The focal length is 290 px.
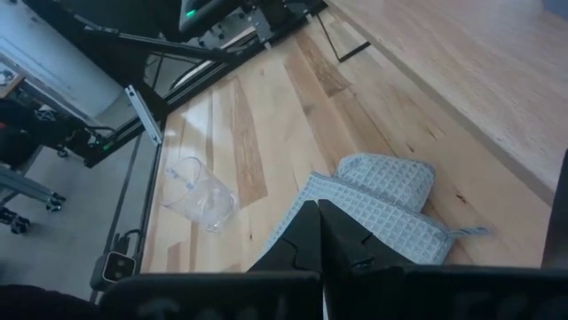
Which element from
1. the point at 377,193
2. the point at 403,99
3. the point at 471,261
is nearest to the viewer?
the point at 471,261

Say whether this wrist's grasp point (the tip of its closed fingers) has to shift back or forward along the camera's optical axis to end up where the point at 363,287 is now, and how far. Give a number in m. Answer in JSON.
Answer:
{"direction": "back", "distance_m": 0.053}

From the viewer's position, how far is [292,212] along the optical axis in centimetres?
33.1

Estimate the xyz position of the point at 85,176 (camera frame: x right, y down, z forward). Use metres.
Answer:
(-2.140, 0.158, 3.070)

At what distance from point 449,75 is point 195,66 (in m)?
0.710

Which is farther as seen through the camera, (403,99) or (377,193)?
(403,99)

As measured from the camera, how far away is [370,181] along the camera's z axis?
0.277m

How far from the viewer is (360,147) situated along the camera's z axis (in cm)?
35.5

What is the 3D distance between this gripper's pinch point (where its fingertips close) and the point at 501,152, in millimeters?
89

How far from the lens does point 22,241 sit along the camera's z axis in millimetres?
2905

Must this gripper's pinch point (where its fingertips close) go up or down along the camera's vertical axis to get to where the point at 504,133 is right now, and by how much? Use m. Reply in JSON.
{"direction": "up", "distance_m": 0.031}

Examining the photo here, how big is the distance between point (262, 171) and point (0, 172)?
10.776 feet

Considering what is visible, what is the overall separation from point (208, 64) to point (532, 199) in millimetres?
679

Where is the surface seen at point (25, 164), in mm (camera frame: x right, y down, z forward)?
(-2670, 24, 2934)

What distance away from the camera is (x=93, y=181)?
2880mm

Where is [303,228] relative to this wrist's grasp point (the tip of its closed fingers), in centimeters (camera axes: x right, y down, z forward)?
(-0.5, 0.0, -3.0)

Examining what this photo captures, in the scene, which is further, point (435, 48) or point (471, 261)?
point (471, 261)

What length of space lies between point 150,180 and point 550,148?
604mm

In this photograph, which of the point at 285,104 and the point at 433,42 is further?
the point at 285,104

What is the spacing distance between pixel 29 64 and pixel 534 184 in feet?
15.065

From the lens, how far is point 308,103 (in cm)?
46.0

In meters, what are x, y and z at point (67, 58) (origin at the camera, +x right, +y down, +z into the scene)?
(-2.650, -1.258, 3.469)

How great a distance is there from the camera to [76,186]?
9.941 feet

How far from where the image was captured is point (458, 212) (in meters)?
0.255

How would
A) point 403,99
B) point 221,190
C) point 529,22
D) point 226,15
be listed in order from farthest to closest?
point 226,15 → point 221,190 → point 403,99 → point 529,22

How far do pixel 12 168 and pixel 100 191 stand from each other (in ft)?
3.434

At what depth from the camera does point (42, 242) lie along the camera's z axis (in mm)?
2662
